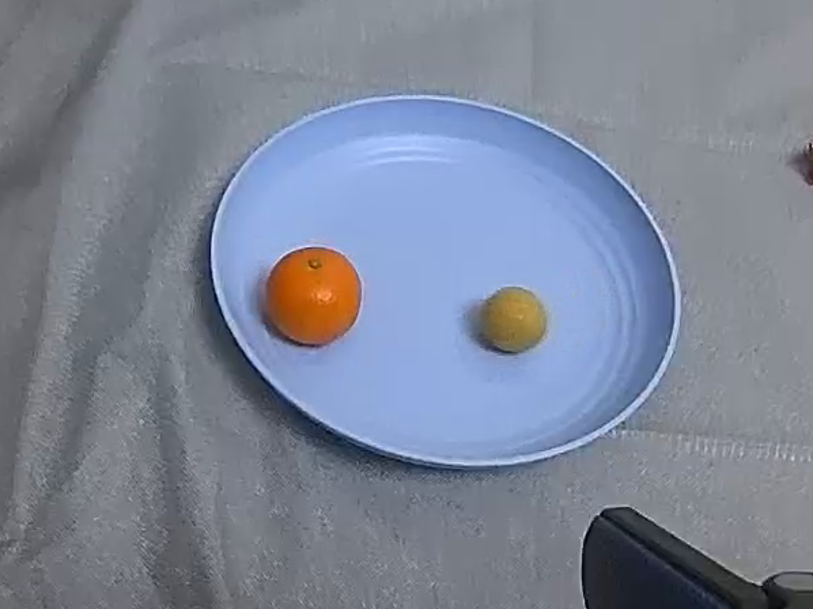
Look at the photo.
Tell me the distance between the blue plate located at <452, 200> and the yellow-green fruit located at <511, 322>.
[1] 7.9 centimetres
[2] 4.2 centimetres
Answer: [1] 7.9 centimetres
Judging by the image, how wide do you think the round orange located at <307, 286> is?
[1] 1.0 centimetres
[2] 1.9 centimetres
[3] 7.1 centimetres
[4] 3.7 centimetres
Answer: [4] 3.7 centimetres
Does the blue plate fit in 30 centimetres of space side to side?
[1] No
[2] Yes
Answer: [2] Yes
